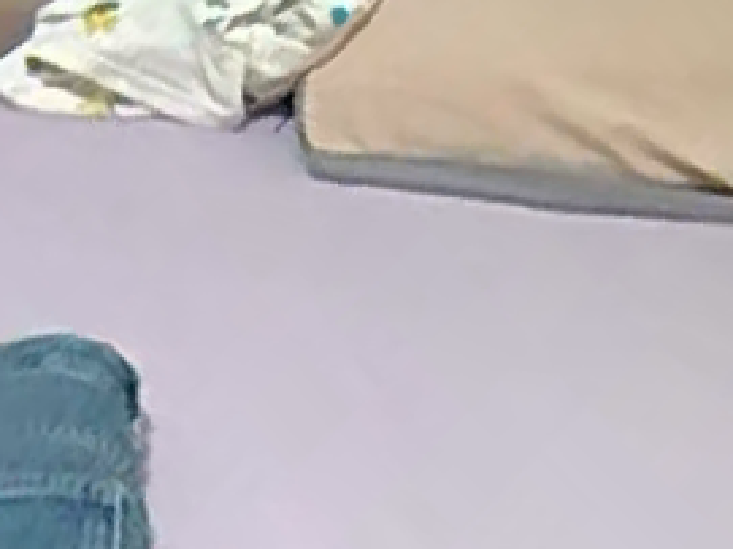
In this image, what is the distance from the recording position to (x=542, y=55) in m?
1.130

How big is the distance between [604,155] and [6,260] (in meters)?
0.387

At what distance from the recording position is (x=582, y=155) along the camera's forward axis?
41.50 inches

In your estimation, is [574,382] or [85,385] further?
[574,382]

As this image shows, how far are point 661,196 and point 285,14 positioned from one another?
26.4cm

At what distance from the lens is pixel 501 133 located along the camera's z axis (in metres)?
1.117

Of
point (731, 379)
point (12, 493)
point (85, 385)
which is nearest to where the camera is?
point (12, 493)

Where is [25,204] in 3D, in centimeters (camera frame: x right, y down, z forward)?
(-22.3, -4.6, 105.7)

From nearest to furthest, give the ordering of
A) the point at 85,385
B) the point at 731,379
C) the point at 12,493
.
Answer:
the point at 12,493 → the point at 85,385 → the point at 731,379

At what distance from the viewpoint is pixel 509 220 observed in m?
1.034

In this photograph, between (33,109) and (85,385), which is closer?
(85,385)

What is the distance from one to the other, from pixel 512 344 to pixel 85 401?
15.48 inches

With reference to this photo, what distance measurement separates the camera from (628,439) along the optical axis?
1024 mm

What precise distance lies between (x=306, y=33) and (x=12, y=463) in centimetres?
47.0

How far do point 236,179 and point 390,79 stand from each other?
0.173 m

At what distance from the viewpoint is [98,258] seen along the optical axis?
1.052 metres

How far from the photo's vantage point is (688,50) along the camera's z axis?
1.078 meters

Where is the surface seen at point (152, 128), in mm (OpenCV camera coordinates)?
(-141, -97, 1072)

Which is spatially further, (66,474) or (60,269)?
(60,269)

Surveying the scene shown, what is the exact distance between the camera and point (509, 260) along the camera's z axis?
3.389ft

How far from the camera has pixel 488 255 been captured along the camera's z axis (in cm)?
103.5

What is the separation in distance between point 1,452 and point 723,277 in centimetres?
51.3

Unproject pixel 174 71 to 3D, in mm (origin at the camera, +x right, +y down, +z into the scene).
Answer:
(-123, -130, 1042)
